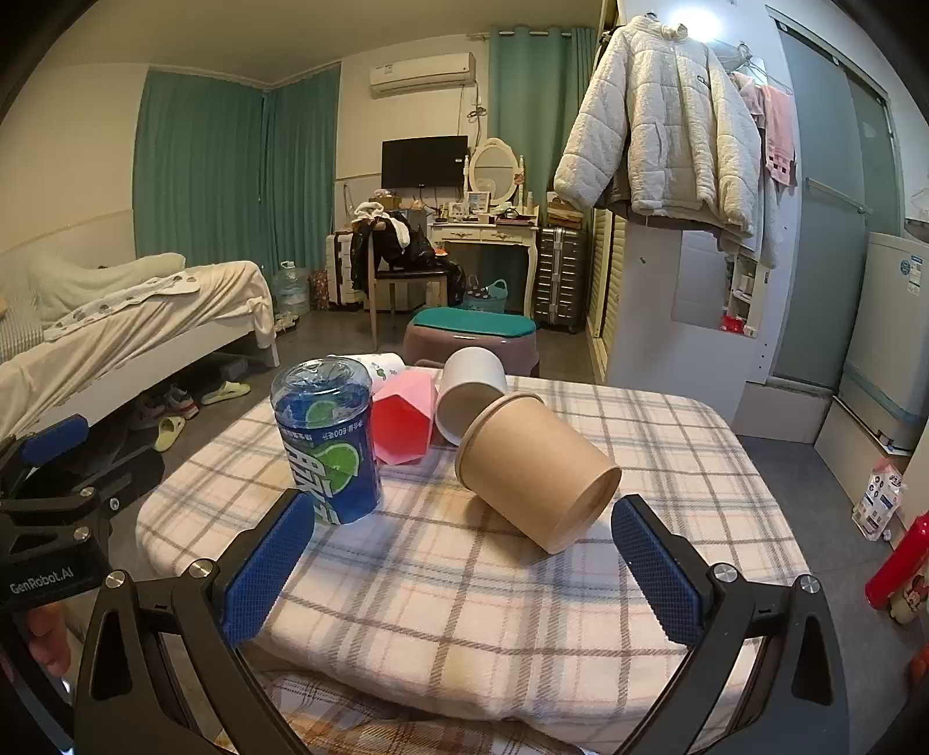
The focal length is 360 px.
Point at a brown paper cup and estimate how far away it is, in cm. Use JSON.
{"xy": [527, 462], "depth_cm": 21.2}
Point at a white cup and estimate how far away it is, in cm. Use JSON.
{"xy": [472, 381], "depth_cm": 30.9}
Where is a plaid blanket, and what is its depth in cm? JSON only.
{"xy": [424, 604], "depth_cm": 18.7}
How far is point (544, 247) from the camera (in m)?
2.148
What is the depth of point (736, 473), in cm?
28.2
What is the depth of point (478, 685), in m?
0.139
